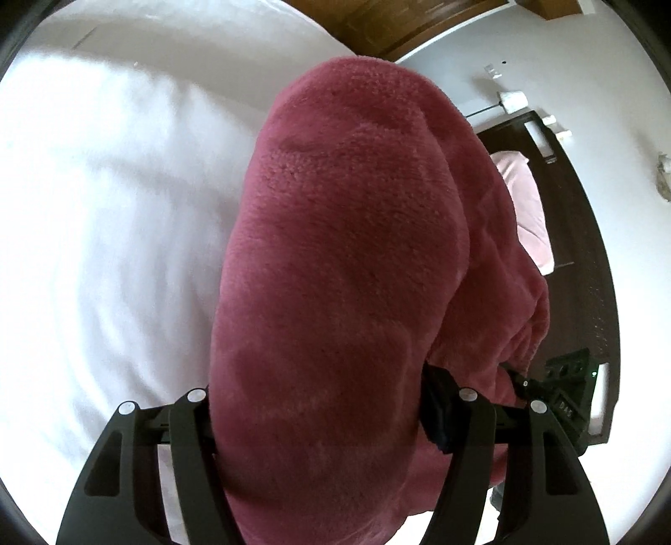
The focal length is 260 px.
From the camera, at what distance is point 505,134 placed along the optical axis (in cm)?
111.6

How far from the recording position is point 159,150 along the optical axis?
0.16 meters

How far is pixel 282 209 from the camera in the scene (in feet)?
0.25

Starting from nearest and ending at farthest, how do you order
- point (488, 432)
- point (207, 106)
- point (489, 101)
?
point (488, 432) → point (207, 106) → point (489, 101)

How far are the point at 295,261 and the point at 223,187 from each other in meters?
0.16

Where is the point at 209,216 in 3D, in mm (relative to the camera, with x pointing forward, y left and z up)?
(185, 99, 49)

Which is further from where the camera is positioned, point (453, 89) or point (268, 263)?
point (453, 89)

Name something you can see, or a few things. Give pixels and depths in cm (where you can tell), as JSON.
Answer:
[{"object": "pants", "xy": [335, 252], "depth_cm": 7.4}, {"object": "pale pink pillow", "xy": [528, 210], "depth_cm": 90.5}, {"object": "white bed", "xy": [105, 210]}]

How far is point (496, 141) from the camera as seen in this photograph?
116.3 centimetres

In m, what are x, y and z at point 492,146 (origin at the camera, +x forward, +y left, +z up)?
(1.180, -0.956, 0.788)

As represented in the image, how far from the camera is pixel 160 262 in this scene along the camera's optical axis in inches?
6.24

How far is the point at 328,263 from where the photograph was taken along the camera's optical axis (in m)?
0.07

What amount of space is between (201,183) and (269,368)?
176mm

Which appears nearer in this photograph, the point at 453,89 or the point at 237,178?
the point at 237,178

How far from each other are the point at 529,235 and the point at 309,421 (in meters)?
1.22

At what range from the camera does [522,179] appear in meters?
0.94

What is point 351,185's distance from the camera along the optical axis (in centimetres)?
7.3

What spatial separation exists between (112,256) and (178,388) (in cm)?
10.7
